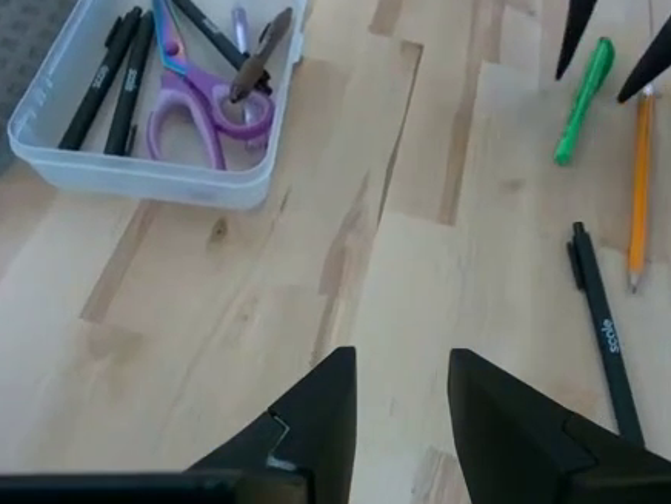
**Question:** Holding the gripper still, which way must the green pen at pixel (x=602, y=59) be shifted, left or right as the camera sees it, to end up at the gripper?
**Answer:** left

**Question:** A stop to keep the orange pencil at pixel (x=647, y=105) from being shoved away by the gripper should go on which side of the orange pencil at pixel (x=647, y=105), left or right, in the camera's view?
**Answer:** right

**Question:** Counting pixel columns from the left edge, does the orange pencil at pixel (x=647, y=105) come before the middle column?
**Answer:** no

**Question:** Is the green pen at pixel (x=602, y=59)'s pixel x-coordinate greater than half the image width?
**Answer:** yes

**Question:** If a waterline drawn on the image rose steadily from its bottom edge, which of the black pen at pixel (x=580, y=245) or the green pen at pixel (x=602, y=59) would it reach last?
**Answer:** the green pen

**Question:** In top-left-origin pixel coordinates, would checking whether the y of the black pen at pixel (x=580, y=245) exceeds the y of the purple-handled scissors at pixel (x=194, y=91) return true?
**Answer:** yes

